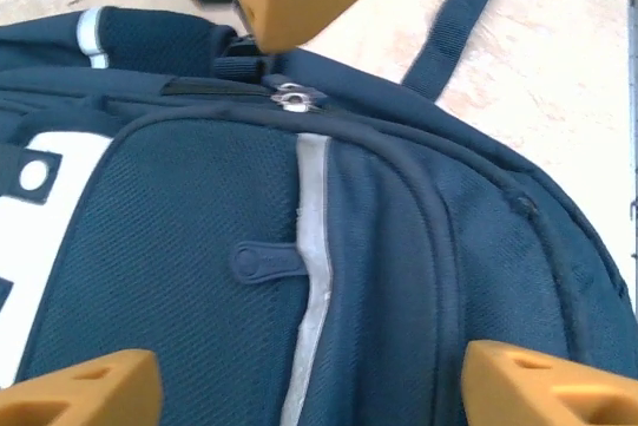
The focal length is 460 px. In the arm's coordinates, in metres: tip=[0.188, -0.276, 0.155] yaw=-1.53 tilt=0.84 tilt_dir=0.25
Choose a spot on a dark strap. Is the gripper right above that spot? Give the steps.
Dark strap: pixel (461, 5)
Spot straight below the gripper: (335, 371)
Error right in the image ≈ 0.060 m
Error up in the image ≈ 0.204 m
Image right, in the arm's axes = (cos(yaw), sin(yaw)) = (cos(-1.53), sin(-1.53)) = (0.041, -0.999)
Image up, in the arm's axes = (-sin(yaw), cos(yaw)) = (0.999, 0.041)
Move = error right × image right + error up × image up = 0.060 × (0.041, -0.999) + 0.204 × (0.999, 0.041) = (0.206, -0.052) m
New position = tip + move = (0.188, -0.276) + (0.206, -0.052) = (0.394, -0.328) m
Length of the move = √(0.206² + (-0.052)²) = 0.212 m
Lined up (within 0.02 m)? 0.212 ≥ 0.02, so no
